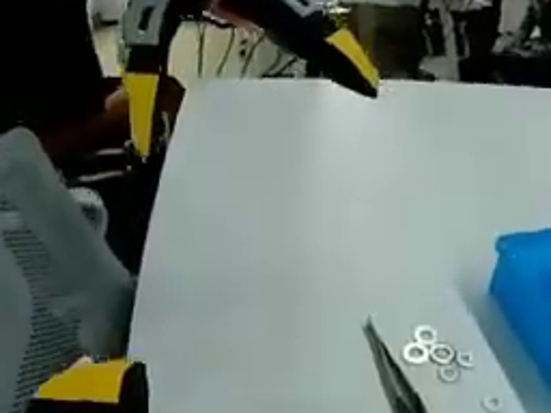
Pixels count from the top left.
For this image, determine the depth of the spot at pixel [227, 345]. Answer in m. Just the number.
0.299

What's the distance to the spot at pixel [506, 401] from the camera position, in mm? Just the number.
254

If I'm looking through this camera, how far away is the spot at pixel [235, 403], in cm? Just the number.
26.3

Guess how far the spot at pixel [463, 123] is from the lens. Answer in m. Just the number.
0.583

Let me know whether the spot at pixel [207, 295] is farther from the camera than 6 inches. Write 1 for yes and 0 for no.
1

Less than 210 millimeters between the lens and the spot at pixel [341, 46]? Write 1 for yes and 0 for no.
0

